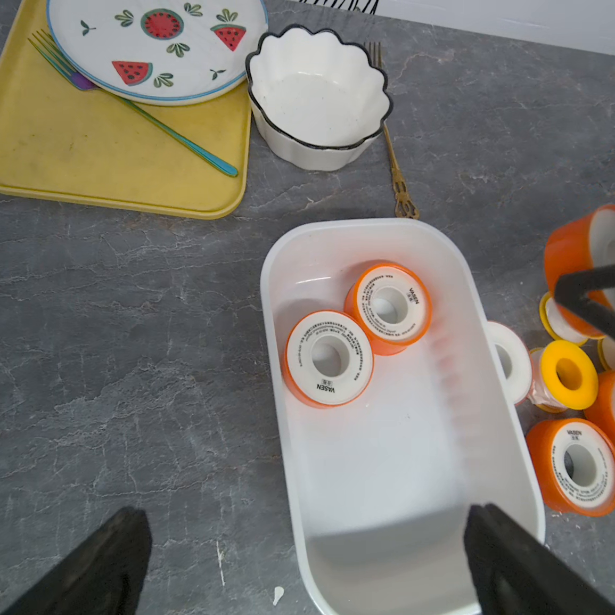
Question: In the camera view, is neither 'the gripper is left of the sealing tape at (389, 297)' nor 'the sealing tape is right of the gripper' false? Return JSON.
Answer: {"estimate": "yes"}

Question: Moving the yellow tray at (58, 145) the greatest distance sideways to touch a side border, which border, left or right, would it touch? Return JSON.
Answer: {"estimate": "right"}

